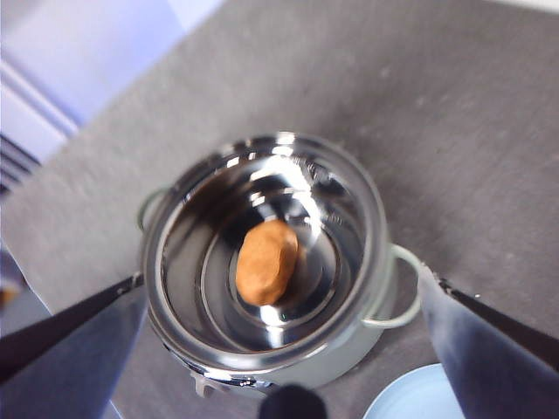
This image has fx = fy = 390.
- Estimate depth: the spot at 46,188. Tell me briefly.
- The spot at 46,188 has a depth from the camera of 64.5 cm.
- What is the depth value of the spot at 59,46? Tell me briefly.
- The distance between the lens and the spot at 59,46 is 102.1 cm.
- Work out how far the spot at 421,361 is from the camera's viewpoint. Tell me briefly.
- From the viewpoint of this photo, the spot at 421,361 is 39.3 cm away.
